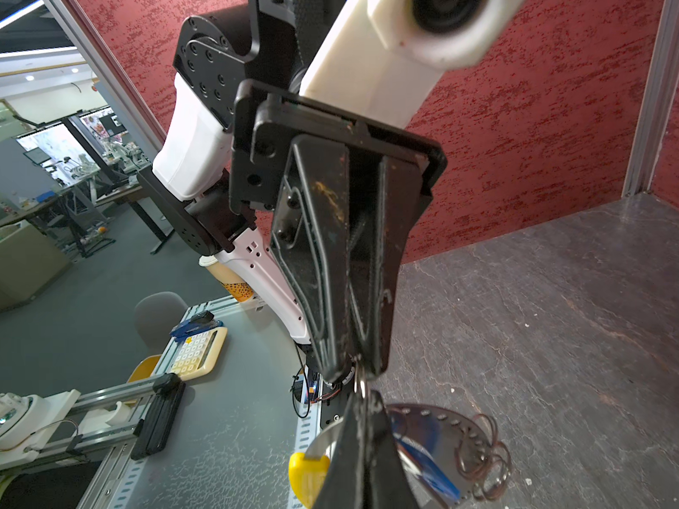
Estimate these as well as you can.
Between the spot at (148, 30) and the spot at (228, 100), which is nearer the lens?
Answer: the spot at (228, 100)
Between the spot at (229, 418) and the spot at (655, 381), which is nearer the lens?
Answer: the spot at (655, 381)
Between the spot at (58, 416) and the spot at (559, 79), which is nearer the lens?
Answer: the spot at (559, 79)
